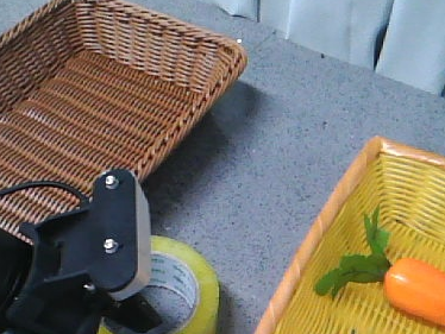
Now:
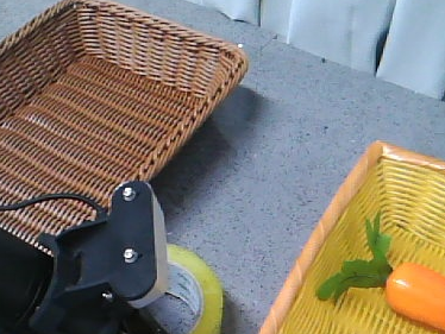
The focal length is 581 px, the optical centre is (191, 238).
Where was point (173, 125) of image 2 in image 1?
[171, 120]
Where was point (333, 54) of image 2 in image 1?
[332, 49]
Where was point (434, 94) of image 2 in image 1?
[433, 90]
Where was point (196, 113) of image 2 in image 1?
[195, 108]
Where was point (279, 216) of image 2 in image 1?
[277, 212]
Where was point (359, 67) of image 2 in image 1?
[359, 62]
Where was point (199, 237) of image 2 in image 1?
[197, 232]
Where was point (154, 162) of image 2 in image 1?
[152, 157]
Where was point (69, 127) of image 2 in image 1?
[67, 122]
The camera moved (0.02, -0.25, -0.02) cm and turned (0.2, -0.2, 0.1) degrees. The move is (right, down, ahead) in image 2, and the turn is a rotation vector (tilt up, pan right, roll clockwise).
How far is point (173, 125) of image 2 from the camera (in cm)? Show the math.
Match in image 1: (171, 120)
Lens distortion: small
Corrected for the turn = (171, 120) rotated by (-0.2, 0.2, -0.1) degrees = (173, 122)
Disparity in y = 122 - 125 = -3 px, too small to triangulate
Depth: about 60.3 cm
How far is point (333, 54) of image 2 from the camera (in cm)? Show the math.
Match in image 1: (332, 49)
Lens distortion: small
Corrected for the turn = (332, 49) rotated by (-0.2, 0.2, -0.1) degrees = (334, 51)
Disparity in y = 51 - 54 = -3 px, too small to triangulate
Depth: about 67.7 cm
